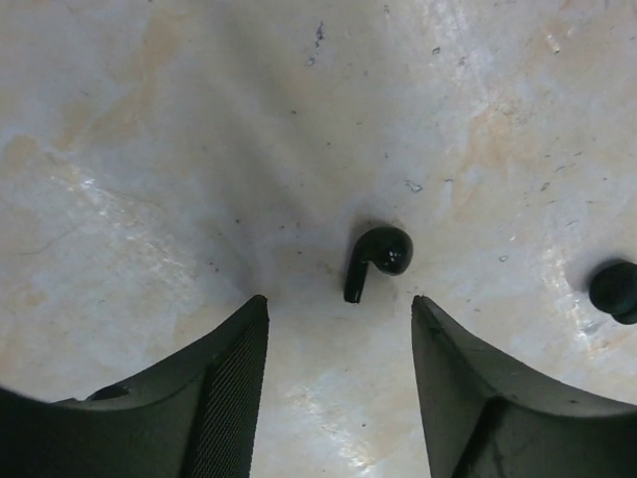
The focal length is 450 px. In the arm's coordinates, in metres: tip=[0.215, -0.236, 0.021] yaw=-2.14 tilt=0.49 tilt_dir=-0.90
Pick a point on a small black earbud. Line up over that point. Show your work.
Small black earbud: pixel (383, 247)
Spot straight below the gripper: (335, 294)
Offset right in the picture: about 0.015 m
Offset up in the picture: about 0.020 m
Picture right, in the arm's axes = (cos(yaw), sin(yaw)) = (cos(-2.14), sin(-2.14)) = (-0.539, -0.842)
Picture up, in the arm's axes = (-sin(yaw), cos(yaw)) = (0.842, -0.539)
Move = offset right * picture right + offset up * picture up = 0.015 * (-0.539, -0.842) + 0.020 * (0.842, -0.539) = (0.009, -0.023) m
Goal = tip + move = (0.215, -0.236) + (0.009, -0.023) = (0.224, -0.259) m
Distance to move = sqrt(0.009^2 + (-0.023)^2) = 0.025 m
Lined up before the move (within 0.02 m)? 0.025 >= 0.02, so no
